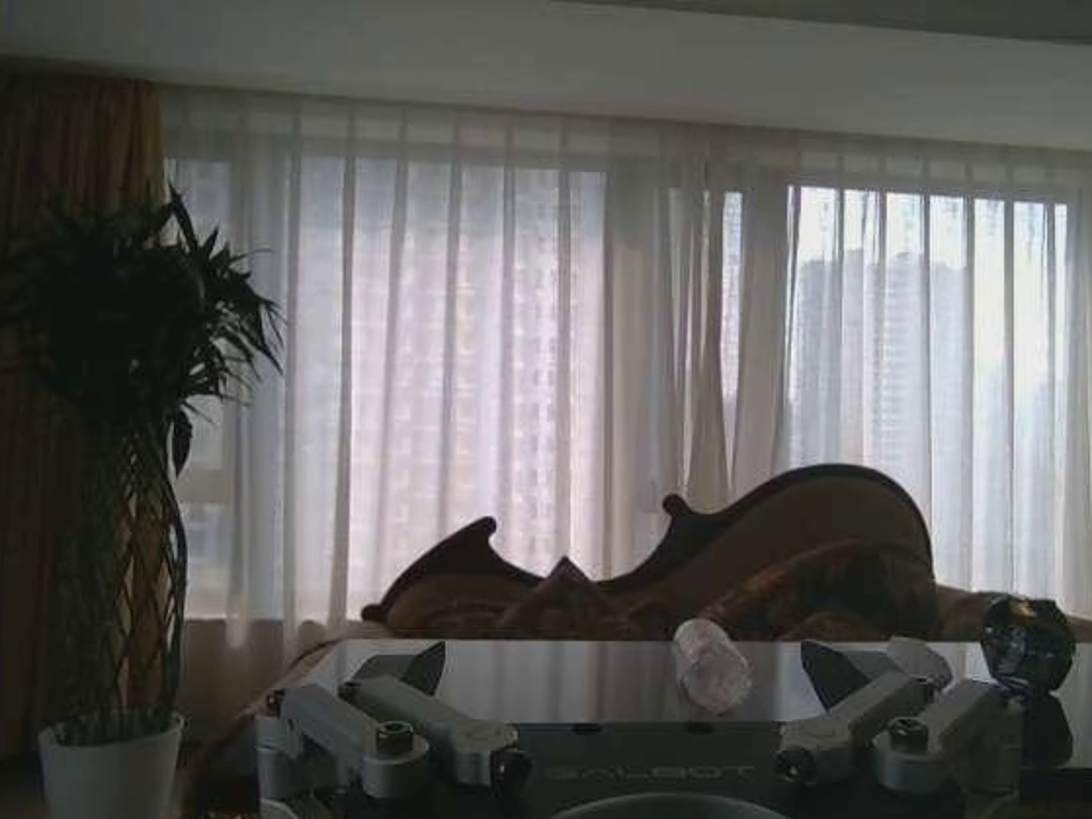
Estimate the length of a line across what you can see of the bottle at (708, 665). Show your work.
Actual span ≈ 6.6 cm
Endpoints: (682, 685), (735, 645)
Span in the image = sqrt((735 - 682)^2 + (685 - 645)^2) = 66 px
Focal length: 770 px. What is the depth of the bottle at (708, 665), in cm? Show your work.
Depth = focal length * actual span / span in the image = 770 * 6.6 / 66 = 77.0 cm
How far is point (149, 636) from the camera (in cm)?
202.3
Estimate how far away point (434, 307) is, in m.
2.77
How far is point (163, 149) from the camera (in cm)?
266.2
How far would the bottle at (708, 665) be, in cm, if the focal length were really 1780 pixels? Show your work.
Depth = focal length * actual span / span in the image = 1780 * 6.6 / 66 = 178.0 cm
